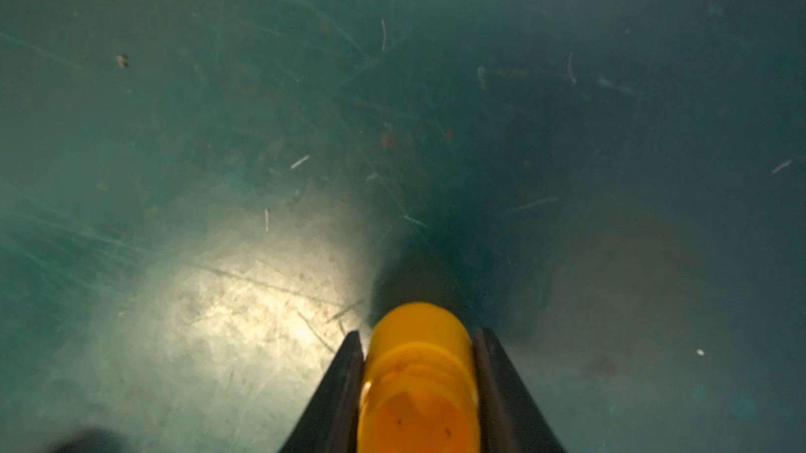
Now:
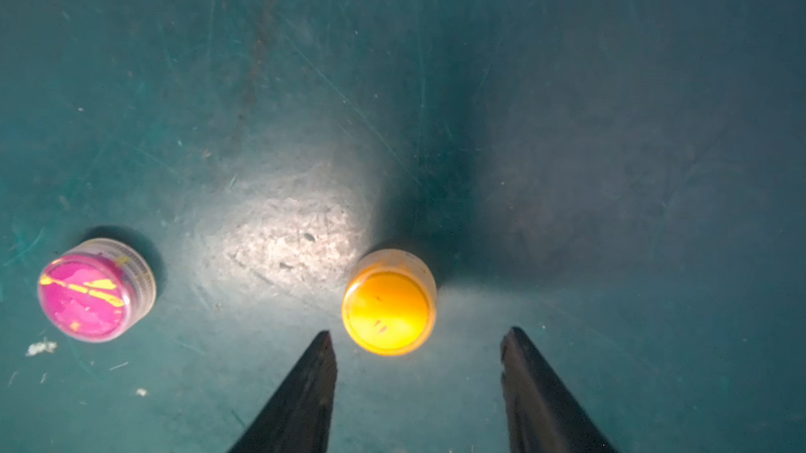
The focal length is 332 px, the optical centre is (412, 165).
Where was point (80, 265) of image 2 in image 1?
out of view
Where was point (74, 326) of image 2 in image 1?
out of view
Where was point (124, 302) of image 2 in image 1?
out of view
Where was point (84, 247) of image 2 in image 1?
out of view
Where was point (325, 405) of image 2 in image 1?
on the gripper
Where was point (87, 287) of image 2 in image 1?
out of view
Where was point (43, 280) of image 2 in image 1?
out of view
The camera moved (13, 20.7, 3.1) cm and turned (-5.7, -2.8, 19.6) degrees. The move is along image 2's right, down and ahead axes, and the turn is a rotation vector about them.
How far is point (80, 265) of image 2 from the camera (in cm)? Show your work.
Same point in image 1: out of view, so can't triangulate
Estimated depth ≈ 11.5 cm
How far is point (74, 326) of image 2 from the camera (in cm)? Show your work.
Same point in image 1: out of view, so can't triangulate
Estimated depth ≈ 11.9 cm
